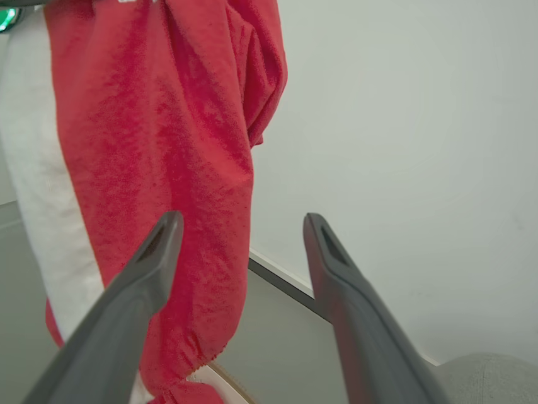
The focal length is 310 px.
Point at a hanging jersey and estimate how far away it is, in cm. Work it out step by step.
Position in the image: (159, 139)
Edge pixels: (2, 141), (252, 189)
Apparent size = √((252 − 2)² + (189 − 141)²) = 255 px
Actual size ≈ 10.1 cm
Distance from the camera = focal length × actual size ÷ apparent size = 310 × 10.1 ÷ 255 = 12.3 cm
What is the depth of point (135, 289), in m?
0.078
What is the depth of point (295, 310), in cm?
85.7
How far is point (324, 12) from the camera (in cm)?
62.0
